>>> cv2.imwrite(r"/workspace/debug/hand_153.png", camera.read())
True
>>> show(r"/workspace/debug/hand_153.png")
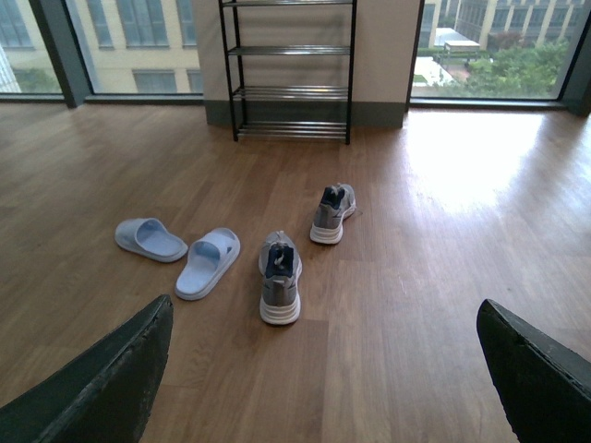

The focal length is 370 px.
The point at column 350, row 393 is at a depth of 63 centimeters.
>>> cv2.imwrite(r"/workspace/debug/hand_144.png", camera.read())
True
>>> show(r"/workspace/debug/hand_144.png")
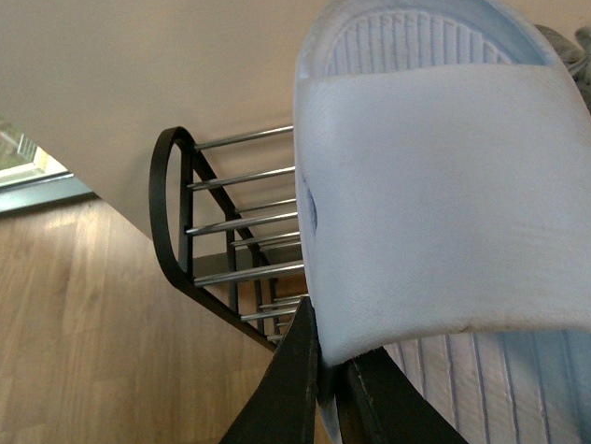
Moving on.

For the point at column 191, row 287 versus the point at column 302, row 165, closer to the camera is the point at column 302, row 165.
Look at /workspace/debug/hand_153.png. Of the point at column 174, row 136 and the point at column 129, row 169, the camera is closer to the point at column 129, row 169.
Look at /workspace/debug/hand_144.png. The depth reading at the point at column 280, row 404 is 6 centimeters.
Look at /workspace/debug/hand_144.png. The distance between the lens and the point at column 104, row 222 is 110 centimeters.
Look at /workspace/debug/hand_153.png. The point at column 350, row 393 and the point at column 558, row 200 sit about 97 centimeters from each other.
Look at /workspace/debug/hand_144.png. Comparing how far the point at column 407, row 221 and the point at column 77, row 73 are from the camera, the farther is the point at column 77, row 73.
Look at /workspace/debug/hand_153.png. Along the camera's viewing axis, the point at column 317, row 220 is 98 centimeters out.
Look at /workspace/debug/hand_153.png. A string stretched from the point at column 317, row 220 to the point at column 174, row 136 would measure 104 centimeters.
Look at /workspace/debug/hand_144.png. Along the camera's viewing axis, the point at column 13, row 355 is 91 centimeters out.
